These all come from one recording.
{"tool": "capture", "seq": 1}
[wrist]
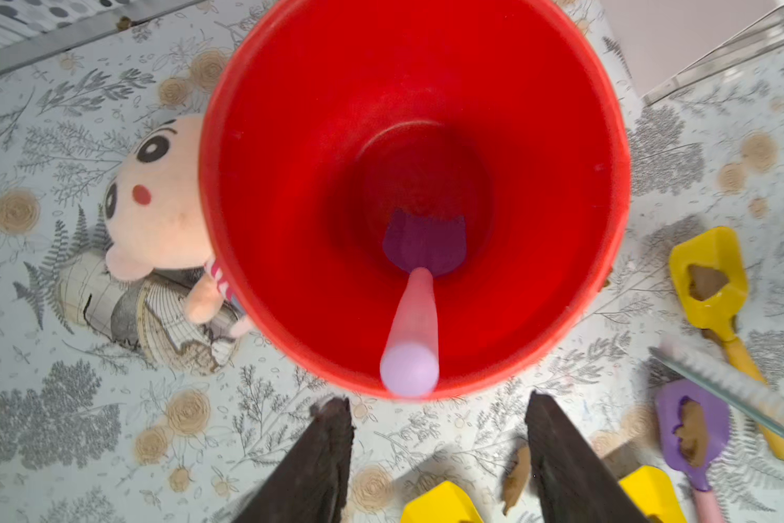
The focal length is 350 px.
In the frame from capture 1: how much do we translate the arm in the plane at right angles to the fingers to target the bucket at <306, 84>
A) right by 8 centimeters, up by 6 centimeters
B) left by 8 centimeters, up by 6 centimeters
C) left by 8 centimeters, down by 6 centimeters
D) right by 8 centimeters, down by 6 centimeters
B) left by 8 centimeters, up by 6 centimeters

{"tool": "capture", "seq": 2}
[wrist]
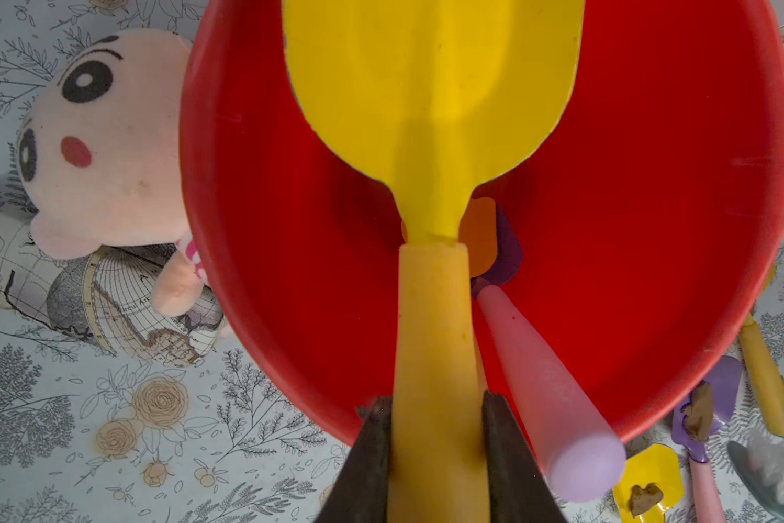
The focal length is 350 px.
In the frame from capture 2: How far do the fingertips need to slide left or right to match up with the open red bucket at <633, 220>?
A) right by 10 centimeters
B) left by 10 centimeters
A) right by 10 centimeters

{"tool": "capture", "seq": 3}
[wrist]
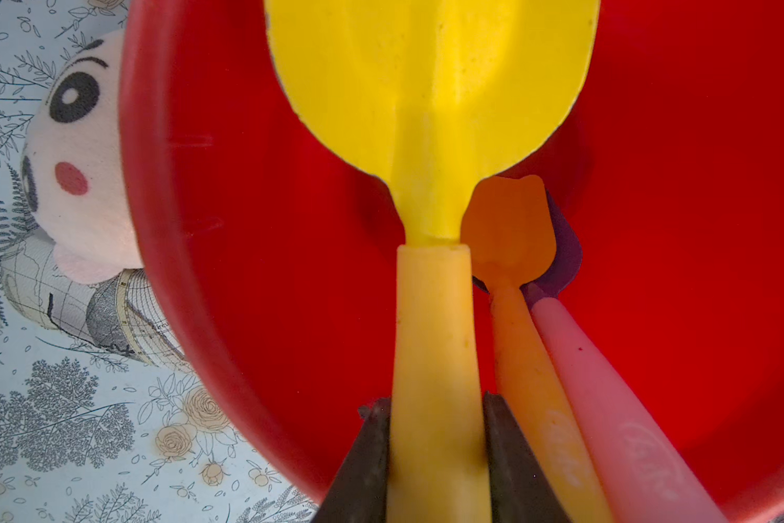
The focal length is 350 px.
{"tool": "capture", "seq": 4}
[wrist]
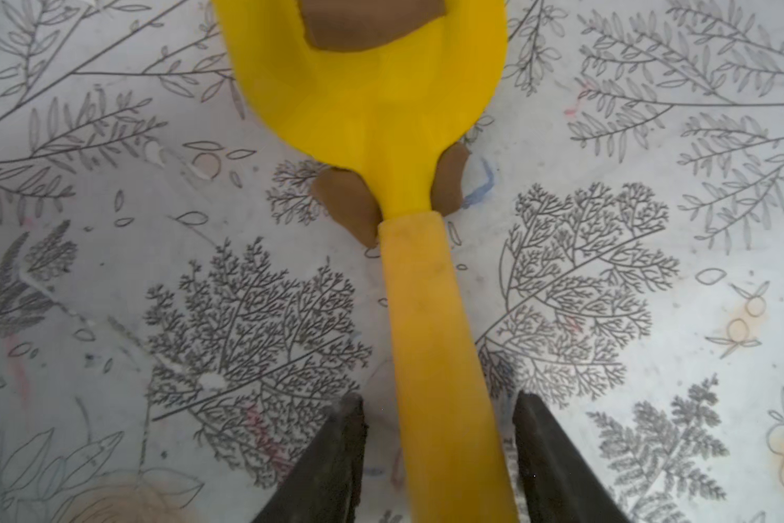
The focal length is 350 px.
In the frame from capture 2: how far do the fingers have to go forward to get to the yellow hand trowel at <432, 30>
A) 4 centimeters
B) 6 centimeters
A) 4 centimeters

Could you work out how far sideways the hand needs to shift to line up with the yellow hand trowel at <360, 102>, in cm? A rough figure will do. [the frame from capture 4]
Left by 2 centimeters.

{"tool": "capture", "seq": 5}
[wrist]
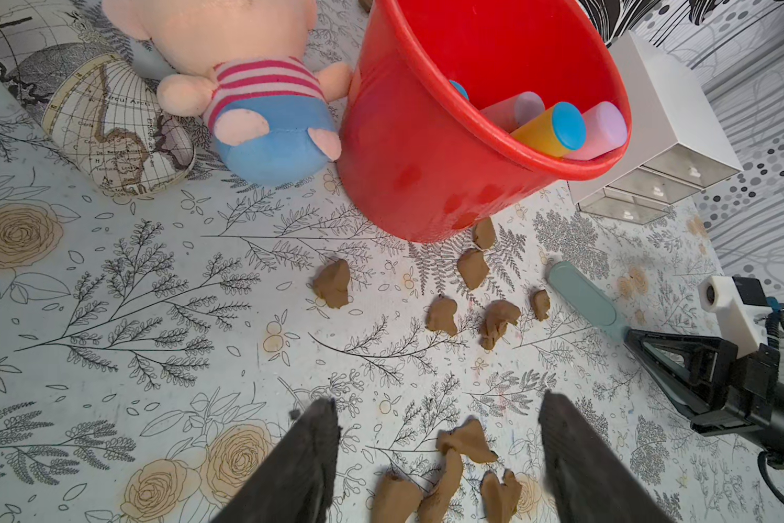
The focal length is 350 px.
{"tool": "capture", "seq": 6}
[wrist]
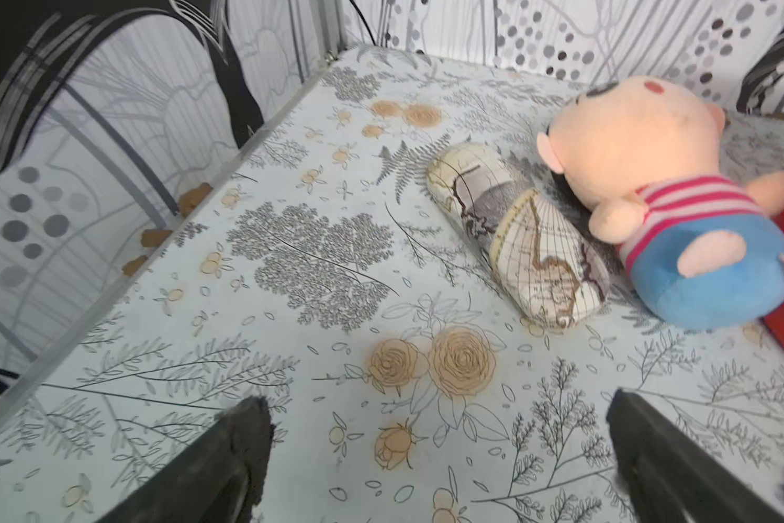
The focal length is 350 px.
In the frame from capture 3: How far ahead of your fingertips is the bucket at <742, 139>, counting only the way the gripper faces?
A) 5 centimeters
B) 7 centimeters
B) 7 centimeters

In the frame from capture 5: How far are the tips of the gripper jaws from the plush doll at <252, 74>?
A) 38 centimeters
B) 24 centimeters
B) 24 centimeters

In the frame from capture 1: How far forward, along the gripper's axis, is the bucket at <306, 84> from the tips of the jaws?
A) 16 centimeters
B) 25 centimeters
A) 16 centimeters

